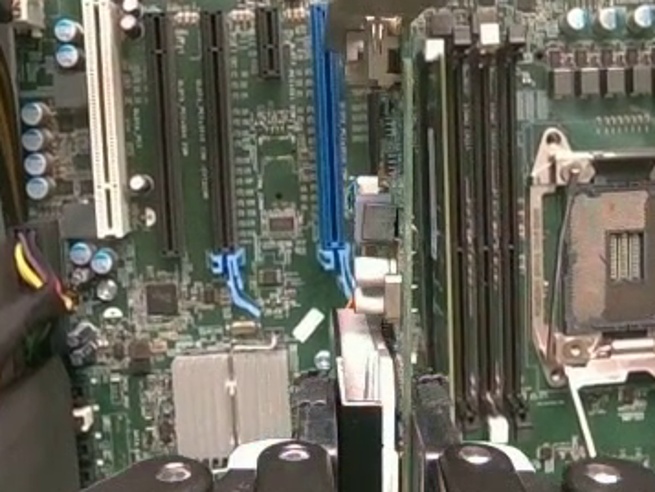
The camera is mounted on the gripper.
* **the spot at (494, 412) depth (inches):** 11.3
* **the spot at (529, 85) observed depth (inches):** 10.8
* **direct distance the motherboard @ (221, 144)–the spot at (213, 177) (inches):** 0.5
